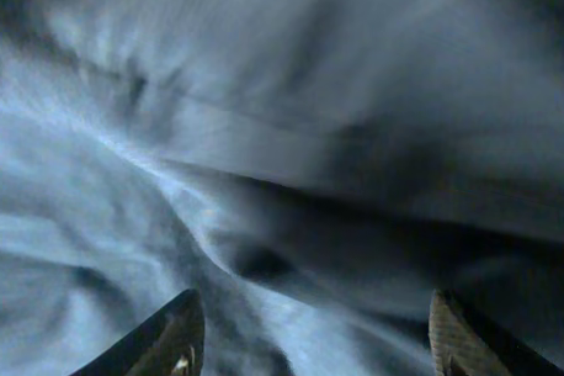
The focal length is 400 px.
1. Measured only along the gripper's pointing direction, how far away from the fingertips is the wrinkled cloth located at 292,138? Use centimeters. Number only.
4.7
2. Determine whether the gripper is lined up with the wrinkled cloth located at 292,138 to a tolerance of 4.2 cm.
yep
